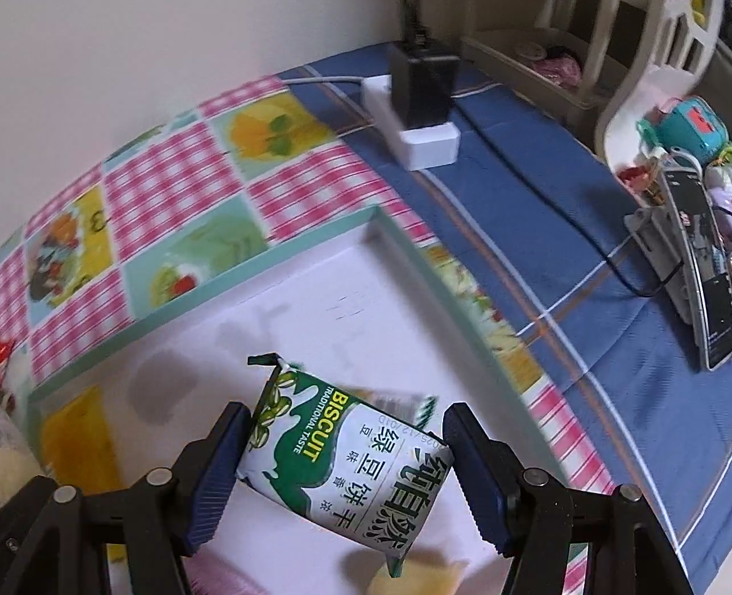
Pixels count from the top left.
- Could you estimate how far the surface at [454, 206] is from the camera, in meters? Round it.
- 0.25 meters.
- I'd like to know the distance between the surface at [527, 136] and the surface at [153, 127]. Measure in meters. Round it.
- 0.39 meters.
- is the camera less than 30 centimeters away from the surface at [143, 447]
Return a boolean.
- True
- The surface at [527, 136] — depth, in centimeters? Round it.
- 29 centimeters.
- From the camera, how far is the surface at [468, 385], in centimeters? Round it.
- 18 centimeters.
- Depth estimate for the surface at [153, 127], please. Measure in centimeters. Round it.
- 31 centimeters.
